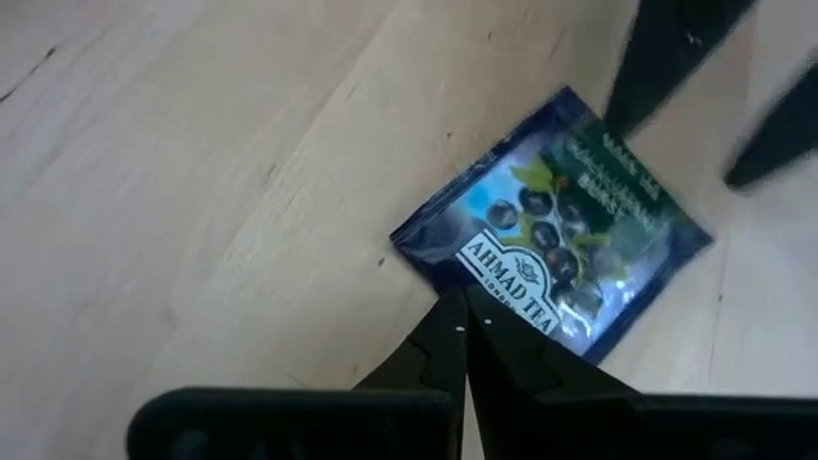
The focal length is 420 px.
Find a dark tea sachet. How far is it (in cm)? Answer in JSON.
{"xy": [555, 225], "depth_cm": 11.9}
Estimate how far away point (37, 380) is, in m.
0.084
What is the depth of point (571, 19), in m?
0.161
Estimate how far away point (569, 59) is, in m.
0.153
